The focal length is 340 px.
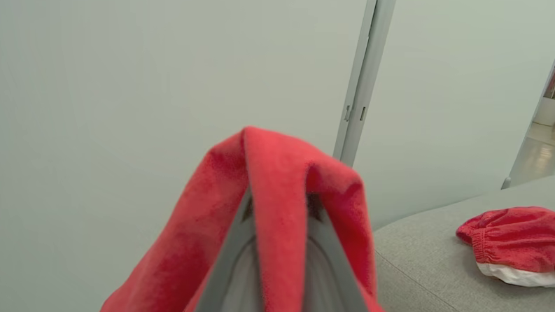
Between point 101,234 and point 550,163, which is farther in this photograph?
point 550,163

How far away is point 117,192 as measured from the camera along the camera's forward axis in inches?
22.14

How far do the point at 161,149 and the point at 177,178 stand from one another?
0.217 ft

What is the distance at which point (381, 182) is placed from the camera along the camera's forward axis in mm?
969

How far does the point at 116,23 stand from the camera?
467mm

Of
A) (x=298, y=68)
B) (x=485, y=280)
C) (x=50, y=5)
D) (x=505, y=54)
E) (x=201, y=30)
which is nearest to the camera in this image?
(x=50, y=5)

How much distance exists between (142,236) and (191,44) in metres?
0.35

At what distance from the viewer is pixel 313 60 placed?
0.69 m

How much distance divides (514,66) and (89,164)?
128.0 cm

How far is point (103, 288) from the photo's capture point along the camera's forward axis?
0.61 m

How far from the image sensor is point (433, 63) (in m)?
0.90

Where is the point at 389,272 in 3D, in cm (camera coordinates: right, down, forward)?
(17.1, 17.6, 52.2)

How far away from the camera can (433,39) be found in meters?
0.87

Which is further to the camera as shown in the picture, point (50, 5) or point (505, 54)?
point (505, 54)

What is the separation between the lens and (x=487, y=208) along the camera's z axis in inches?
28.30

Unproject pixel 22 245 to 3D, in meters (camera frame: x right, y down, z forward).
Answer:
(-0.391, 0.137, 0.509)

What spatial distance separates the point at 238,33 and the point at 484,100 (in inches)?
35.94

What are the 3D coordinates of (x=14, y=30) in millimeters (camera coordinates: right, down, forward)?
(-326, -156, 406)

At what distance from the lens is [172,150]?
58.9cm

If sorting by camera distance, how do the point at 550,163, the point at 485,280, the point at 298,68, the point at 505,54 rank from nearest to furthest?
the point at 485,280 → the point at 298,68 → the point at 505,54 → the point at 550,163

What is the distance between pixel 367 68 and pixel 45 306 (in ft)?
2.60

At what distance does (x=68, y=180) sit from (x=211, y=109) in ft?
0.83

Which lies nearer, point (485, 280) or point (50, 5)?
point (50, 5)
